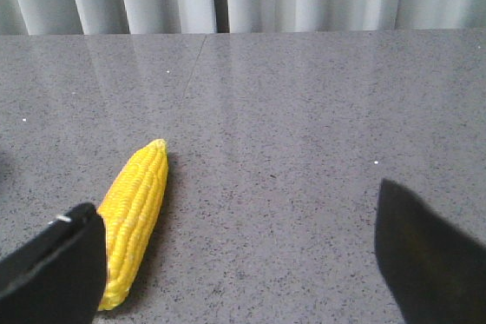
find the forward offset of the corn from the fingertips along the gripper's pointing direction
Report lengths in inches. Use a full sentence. Moving straight along its axis, the tool tip reaches the level of the corn after 7.5 inches.
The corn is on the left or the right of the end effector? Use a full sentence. To grasp the corn, the jaws have to slide left.
